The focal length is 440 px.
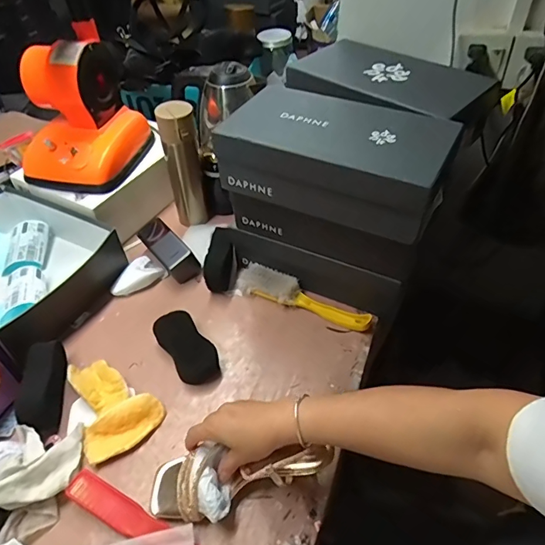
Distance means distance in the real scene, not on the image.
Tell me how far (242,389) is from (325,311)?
0.621 feet

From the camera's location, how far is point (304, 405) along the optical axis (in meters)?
0.468

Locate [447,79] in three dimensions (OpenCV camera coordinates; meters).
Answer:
(0.288, -0.317, 0.725)

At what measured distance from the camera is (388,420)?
41.2cm

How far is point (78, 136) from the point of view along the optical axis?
786 millimetres

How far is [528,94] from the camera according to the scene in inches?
28.19

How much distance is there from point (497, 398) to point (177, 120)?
2.008 ft

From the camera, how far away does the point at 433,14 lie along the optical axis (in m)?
0.706

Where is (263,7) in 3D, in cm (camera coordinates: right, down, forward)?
(-2.6, -73.3, 122.5)

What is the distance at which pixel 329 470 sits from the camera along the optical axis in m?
0.549

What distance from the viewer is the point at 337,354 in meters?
0.675

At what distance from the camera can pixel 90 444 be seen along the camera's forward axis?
58.0 cm

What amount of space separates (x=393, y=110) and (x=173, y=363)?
1.596 ft

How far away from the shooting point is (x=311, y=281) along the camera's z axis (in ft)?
2.453

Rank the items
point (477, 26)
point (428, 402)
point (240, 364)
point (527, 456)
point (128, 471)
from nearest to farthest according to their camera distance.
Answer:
point (527, 456)
point (428, 402)
point (128, 471)
point (240, 364)
point (477, 26)

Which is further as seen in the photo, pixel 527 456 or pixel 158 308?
pixel 158 308

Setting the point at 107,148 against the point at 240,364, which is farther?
the point at 107,148

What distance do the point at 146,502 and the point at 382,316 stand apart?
1.434ft

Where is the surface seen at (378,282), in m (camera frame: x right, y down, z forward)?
(0.160, 0.015, 0.669)

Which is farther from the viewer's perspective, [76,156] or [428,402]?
[76,156]

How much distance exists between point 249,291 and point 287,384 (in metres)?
0.179

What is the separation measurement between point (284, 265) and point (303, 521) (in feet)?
1.250

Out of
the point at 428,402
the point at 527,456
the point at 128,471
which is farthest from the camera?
the point at 128,471
